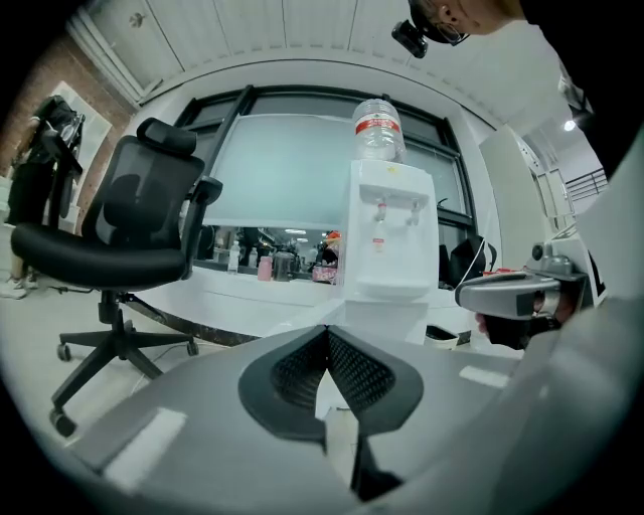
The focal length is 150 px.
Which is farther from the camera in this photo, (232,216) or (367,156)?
(232,216)

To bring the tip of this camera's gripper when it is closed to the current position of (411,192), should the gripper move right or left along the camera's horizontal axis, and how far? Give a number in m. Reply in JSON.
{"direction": "right", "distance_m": 0.270}

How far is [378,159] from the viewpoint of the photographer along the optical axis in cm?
49.9

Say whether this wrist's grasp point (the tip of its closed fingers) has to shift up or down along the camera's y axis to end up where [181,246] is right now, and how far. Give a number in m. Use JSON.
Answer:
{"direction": "up", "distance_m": 0.079}

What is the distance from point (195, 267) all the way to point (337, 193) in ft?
4.098

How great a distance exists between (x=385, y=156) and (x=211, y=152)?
146.0cm

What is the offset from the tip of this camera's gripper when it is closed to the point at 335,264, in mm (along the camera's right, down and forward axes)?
(63, 4, 751)

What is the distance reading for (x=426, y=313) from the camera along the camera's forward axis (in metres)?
0.421

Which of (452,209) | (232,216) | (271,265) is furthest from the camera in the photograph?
(452,209)

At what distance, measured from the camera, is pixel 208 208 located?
3.545 ft

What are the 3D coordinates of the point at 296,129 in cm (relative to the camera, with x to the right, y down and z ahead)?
(-25.3, -118.3, 118.1)

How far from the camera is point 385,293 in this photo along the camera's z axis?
0.382m

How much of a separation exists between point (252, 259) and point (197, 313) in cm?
61.6

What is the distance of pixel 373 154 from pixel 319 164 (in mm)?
779

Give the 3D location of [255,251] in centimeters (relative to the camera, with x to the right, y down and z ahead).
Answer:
(-57.2, -1.7, 120.8)

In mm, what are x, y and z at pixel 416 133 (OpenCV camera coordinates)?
(1093, -1426, 1330)

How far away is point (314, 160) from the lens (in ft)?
3.794

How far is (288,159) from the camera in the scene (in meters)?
1.148

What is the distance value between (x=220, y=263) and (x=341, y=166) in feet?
4.123

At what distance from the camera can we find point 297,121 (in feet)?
3.914

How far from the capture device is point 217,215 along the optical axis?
1.082 metres

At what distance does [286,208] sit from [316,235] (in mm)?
314

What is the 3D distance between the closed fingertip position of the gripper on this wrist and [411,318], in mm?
444

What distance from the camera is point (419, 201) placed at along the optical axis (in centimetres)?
43.8

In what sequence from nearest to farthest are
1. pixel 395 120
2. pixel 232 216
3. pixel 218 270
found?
pixel 395 120
pixel 218 270
pixel 232 216

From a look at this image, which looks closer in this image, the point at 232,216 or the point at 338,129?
the point at 232,216
